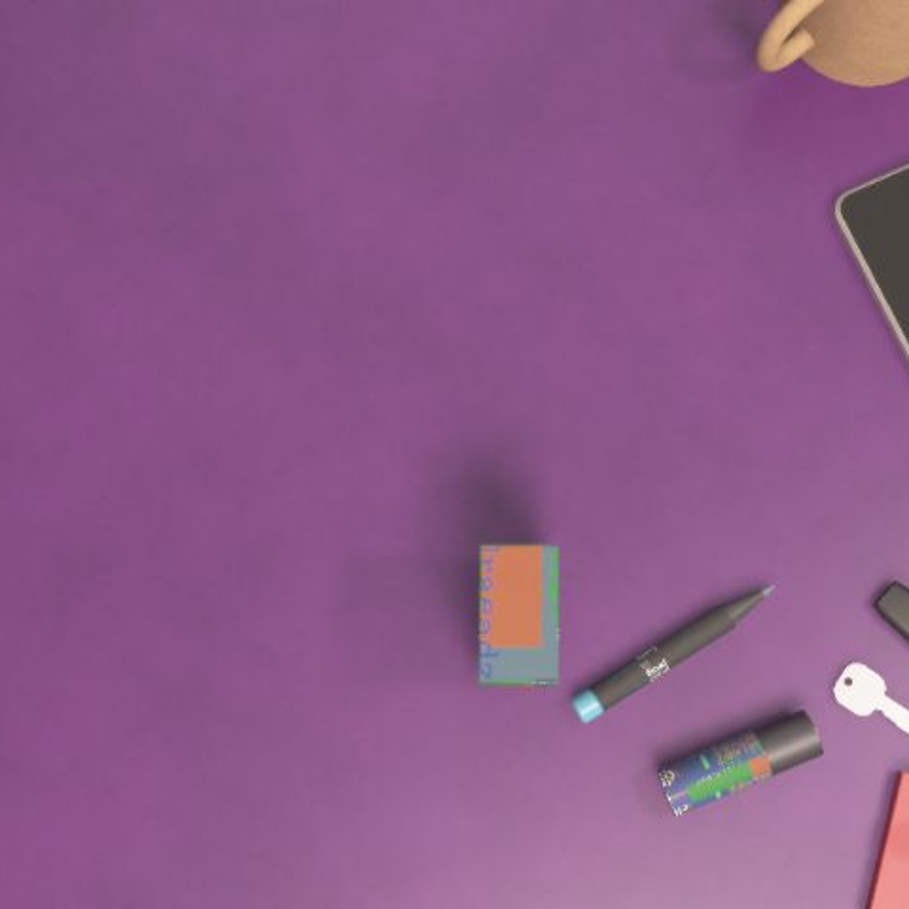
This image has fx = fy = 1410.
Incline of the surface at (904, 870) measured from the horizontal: 0 degrees
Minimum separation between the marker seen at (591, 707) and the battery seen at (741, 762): 3.4 cm
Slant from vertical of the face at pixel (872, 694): 89 degrees
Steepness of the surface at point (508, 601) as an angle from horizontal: 0 degrees
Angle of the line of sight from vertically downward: 11 degrees
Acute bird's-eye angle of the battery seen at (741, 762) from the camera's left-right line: 22 degrees
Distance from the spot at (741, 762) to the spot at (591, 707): 6.8 cm
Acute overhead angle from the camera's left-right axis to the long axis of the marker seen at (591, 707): 31 degrees
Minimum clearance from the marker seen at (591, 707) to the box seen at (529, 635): 0.9 cm
